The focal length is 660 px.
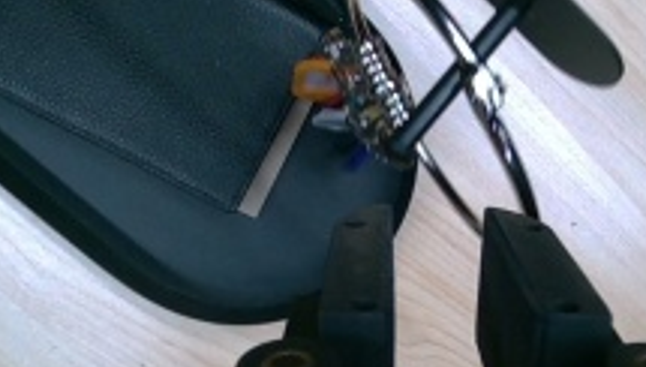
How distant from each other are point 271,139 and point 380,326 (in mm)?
217

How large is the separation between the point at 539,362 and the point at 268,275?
0.795ft

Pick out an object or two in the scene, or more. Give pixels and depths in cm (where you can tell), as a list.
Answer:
- metal key ring [452, 106]
- flat black wallet [49, 28]: 28.2 cm
- small beaded charm [356, 85]

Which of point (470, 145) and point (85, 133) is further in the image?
point (470, 145)

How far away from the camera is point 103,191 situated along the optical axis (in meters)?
0.306

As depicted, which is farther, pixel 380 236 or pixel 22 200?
pixel 22 200

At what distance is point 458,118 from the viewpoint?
1.037ft

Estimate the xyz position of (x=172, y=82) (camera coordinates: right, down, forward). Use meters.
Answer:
(-0.062, -0.041, 0.285)

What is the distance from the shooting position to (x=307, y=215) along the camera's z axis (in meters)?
0.311

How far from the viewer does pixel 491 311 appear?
0.317ft

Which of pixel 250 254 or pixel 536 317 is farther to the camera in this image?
pixel 250 254

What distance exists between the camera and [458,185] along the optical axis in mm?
317

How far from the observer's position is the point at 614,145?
322 mm

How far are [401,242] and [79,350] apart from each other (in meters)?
0.159

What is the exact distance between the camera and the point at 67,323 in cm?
30.8

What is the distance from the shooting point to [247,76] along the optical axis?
11.26 inches

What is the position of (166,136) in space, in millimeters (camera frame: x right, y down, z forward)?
(-65, -19, 287)

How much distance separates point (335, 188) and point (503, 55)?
104mm
